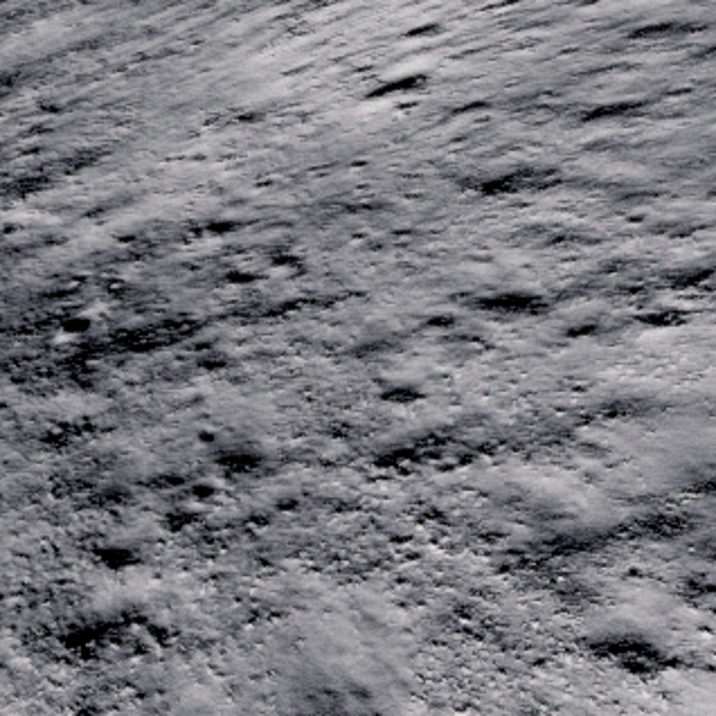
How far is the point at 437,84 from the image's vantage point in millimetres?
16184

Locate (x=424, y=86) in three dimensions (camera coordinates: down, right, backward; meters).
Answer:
(-5.97, 1.39, -16.39)

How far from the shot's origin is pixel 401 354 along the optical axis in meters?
9.88

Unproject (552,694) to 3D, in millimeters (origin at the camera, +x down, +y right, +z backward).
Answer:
(2774, 1571, -6014)

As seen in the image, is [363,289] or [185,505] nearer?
[185,505]

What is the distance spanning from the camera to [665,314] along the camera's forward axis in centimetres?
883

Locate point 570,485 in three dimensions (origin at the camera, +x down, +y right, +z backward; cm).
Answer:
(130, 211, -748)

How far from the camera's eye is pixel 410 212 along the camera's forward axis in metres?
12.6

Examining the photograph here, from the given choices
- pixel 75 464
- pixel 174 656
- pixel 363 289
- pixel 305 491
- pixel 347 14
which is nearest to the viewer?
pixel 174 656

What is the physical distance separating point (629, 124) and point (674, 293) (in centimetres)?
426

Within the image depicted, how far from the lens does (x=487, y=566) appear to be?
7.08m

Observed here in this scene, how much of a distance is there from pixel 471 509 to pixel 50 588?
17.3ft

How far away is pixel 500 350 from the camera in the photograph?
9303 mm

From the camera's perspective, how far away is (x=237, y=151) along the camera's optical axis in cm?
1786

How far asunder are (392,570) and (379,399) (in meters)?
2.57

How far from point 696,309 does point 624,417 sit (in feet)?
5.82

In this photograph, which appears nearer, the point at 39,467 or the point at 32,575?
the point at 32,575

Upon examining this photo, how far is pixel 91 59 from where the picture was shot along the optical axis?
3453 cm

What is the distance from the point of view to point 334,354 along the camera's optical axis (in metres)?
10.4

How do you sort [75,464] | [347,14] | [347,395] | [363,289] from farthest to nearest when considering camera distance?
[347,14], [363,289], [75,464], [347,395]

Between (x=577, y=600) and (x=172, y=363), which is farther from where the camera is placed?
(x=172, y=363)

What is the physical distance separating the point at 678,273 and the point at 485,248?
2776mm

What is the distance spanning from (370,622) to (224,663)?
1.56 m
